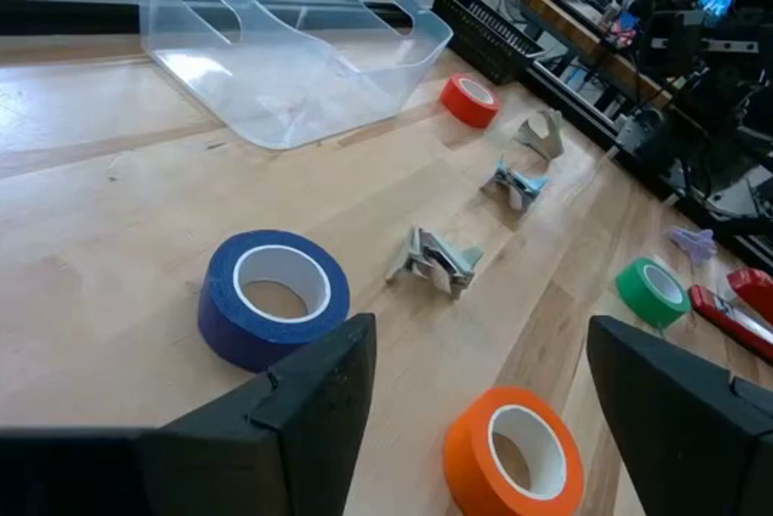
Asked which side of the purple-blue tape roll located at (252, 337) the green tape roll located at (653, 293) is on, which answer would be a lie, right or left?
left
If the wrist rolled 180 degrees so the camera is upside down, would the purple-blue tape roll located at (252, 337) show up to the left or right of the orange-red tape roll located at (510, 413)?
right
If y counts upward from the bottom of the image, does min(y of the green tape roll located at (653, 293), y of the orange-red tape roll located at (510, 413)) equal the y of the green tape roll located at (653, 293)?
no
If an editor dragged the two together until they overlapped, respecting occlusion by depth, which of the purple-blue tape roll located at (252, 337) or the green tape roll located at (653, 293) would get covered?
the green tape roll
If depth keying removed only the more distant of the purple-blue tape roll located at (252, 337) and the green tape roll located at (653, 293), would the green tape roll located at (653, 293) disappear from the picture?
yes
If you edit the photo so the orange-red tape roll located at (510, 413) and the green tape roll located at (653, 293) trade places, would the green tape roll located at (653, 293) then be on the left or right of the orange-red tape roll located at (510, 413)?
left
